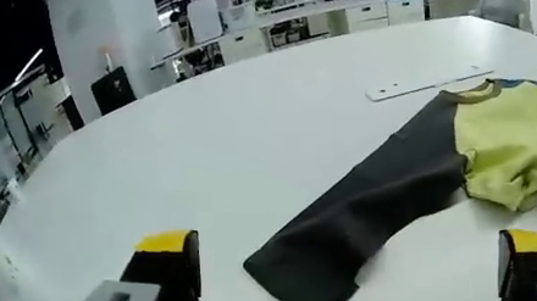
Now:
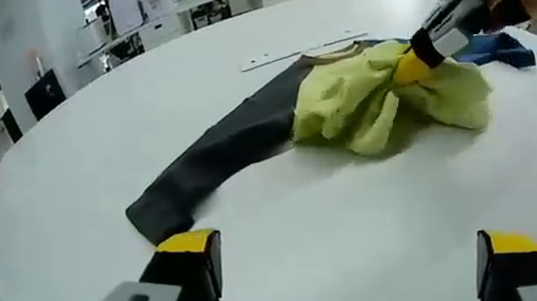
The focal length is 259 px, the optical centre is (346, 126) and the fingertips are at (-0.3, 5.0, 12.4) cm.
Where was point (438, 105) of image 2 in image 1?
out of view
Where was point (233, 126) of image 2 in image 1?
[395, 170]
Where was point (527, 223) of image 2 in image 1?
out of view
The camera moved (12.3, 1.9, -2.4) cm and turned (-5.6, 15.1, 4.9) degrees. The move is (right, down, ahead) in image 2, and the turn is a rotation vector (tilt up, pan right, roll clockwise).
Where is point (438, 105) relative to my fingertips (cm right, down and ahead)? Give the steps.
Match in image 1: out of view, so can't triangulate
Depth ~ 28.7 cm
Right of the camera ~ 10.8 cm
Down from the camera ~ -2.4 cm
From the fingertips = (right, down, depth) - fingertips = (10.8, -2.4, 28.7) - (-0.3, 5.0, 12.4) = (11.1, -7.4, 16.3) cm
Between the fingers? no
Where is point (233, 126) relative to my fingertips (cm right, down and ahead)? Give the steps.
Match in image 1: (395, 170)
Lens distortion: too large to triangulate
Depth ~ 32.9 cm
Right of the camera ~ -15.3 cm
Down from the camera ~ 0.0 cm
From the fingertips = (right, down, depth) - fingertips = (-15.3, 0.0, 32.9) - (-0.3, 5.0, 12.4) = (-15.0, -5.0, 20.5) cm
Between the fingers? no
